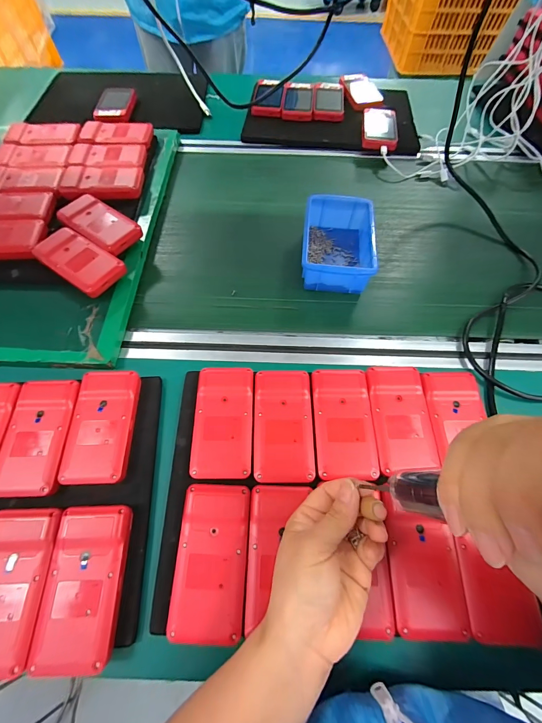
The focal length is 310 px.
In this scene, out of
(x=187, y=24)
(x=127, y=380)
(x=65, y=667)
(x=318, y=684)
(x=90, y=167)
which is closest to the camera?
(x=318, y=684)

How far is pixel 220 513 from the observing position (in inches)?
11.53

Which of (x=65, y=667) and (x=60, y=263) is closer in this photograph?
(x=65, y=667)

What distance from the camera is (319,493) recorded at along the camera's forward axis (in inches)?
10.10

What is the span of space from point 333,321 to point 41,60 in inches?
66.17

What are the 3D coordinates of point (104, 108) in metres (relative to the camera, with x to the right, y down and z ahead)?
(-0.334, -0.509, 0.622)

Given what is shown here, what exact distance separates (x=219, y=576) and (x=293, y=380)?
0.650 ft

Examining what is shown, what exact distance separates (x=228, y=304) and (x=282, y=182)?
32.2 cm

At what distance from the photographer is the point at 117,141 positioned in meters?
0.544

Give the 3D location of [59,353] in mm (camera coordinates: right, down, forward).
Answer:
(-256, -10, 374)

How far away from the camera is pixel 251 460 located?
31.7 centimetres

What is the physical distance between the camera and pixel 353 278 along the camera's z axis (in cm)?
41.7

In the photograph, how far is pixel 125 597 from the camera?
0.278 meters

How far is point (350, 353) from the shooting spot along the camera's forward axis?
1.308ft

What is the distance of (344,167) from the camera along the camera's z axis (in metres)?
0.603

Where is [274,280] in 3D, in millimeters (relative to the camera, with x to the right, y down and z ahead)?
(5, -120, 459)

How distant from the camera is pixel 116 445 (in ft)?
1.057

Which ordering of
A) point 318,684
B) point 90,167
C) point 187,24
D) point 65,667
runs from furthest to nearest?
point 187,24 > point 90,167 > point 65,667 > point 318,684

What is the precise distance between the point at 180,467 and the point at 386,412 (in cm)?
23.0

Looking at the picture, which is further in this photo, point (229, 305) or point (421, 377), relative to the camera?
point (229, 305)

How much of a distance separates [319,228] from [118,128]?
0.414 m

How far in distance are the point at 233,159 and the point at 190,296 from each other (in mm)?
354

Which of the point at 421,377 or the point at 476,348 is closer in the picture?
the point at 421,377
